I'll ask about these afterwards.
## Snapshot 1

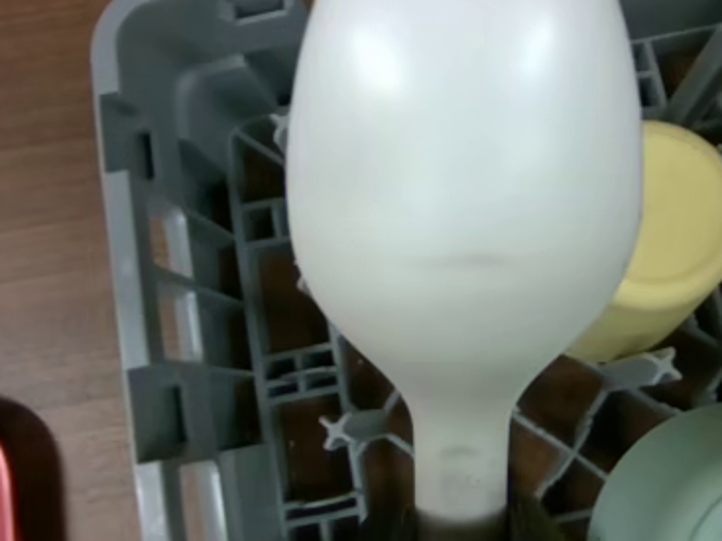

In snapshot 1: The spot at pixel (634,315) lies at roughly 17.7 cm from the camera.
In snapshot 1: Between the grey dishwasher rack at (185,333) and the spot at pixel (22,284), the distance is 14.0 cm.
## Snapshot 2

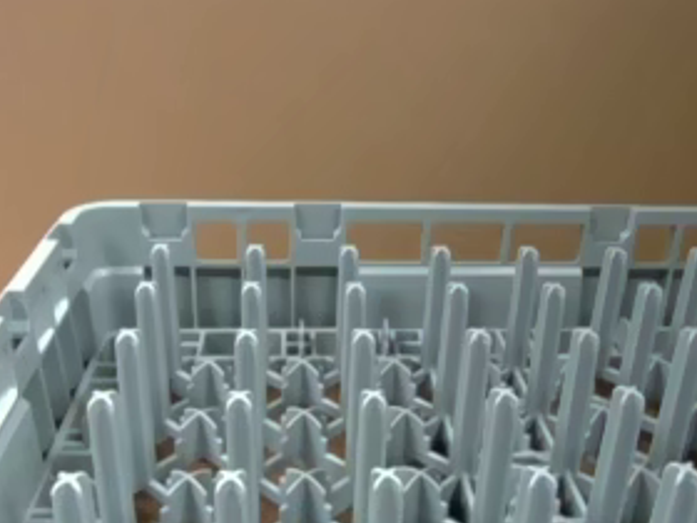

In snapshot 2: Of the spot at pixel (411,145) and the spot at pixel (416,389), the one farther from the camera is the spot at pixel (411,145).
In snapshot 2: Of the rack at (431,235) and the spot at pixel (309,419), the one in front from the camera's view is the spot at pixel (309,419).
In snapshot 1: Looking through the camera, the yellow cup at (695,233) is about 16.9 cm away.
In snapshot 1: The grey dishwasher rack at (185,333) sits 24.4 cm from the camera.
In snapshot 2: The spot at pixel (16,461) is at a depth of 34.9 cm.
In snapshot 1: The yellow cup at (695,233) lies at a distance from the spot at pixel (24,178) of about 32.2 cm.
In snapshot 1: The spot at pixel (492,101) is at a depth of 7.2 cm.
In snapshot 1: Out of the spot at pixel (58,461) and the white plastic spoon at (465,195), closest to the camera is the white plastic spoon at (465,195).
